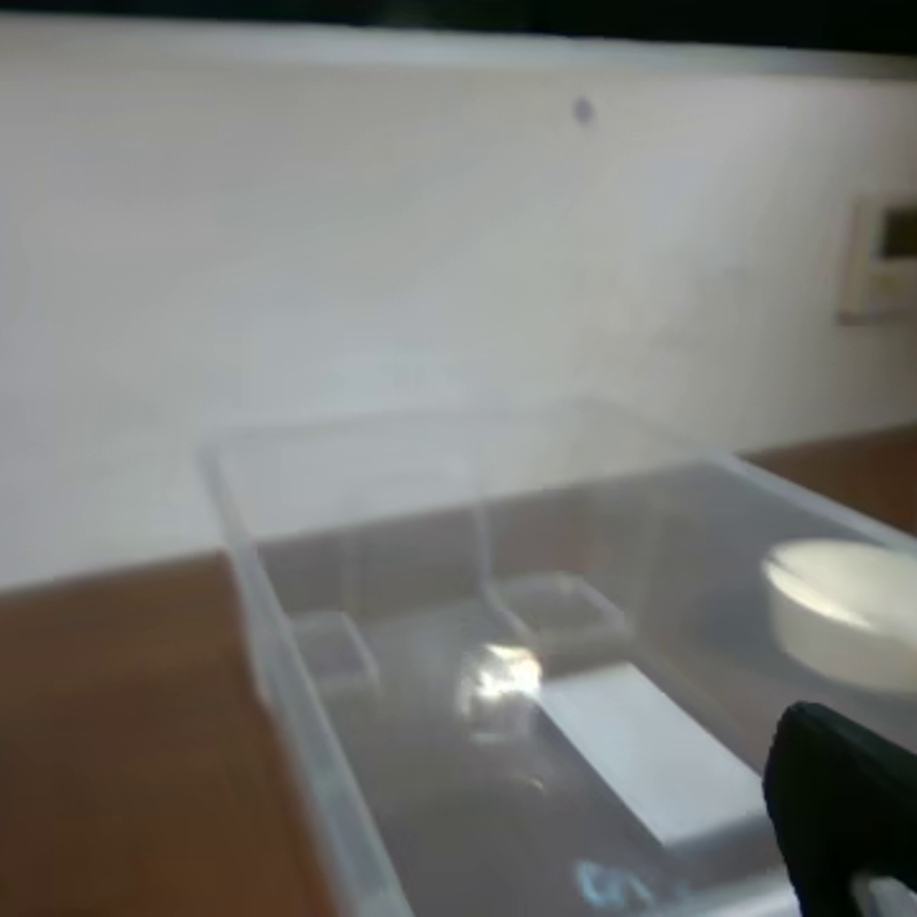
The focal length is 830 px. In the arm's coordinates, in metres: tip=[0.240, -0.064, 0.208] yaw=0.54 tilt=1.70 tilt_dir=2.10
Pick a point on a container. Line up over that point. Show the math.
Container: at (528, 678)
Where the gripper would land: below the image
Offset right in the image ≈ 0.085 m
Offset up in the image ≈ 0.343 m
Image right, in the arm's axes = (cos(yaw), sin(yaw)) = (cos(0.54), sin(0.54)) = (0.858, 0.514)
Image up, in the arm's axes = (-sin(yaw), cos(yaw)) = (-0.514, 0.858)
Move = offset right × image right + offset up × image up = 0.085 × (0.858, 0.514) + 0.343 × (-0.514, 0.858) = (-0.103, 0.338) m
Target = tip + move = (0.240, -0.064) + (-0.103, 0.338) = (0.137, 0.274) m
Length of the move = √((-0.103)² + 0.338²) = 0.353 m
Lined up before moving (within 0.02 m)? 0.353 ≥ 0.02, so no
